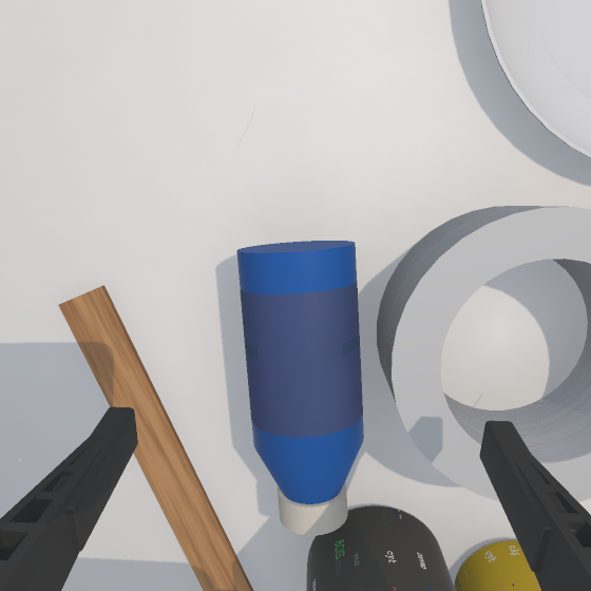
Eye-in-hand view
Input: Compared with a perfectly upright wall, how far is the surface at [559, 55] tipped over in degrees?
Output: 90°
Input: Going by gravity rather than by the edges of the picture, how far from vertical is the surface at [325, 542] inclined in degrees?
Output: 0°
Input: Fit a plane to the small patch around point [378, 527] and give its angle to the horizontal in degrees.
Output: 90°
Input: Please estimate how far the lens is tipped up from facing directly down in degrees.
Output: 11°
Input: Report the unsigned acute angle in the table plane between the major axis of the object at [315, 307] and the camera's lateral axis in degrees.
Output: 86°
